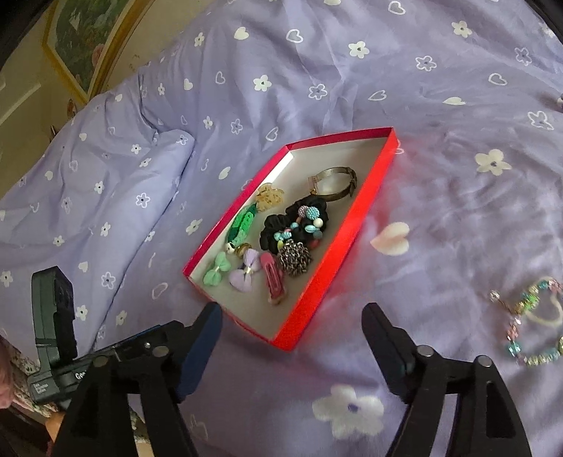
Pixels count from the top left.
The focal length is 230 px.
farther target (pixel (331, 139), pixel (420, 351)) ... Pixel (331, 139).
pixel (326, 269) camera distance ... 178 millimetres.
pixel (401, 335) distance to camera ... 72 millimetres.
depth at pixel (358, 415) ... 83 millimetres.
farther from lens, pixel (289, 394) or pixel (255, 363) ... Pixel (255, 363).
